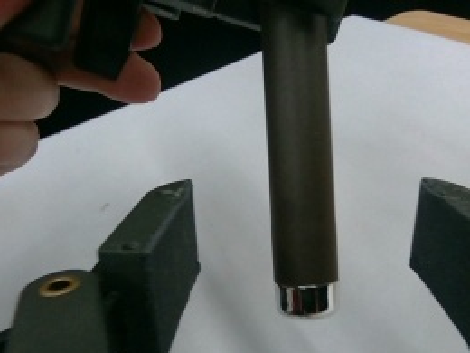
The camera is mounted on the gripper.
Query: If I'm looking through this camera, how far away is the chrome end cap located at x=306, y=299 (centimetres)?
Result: About 10.6cm from the camera.
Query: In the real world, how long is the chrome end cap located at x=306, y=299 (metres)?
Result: Best guess, 0.014m.
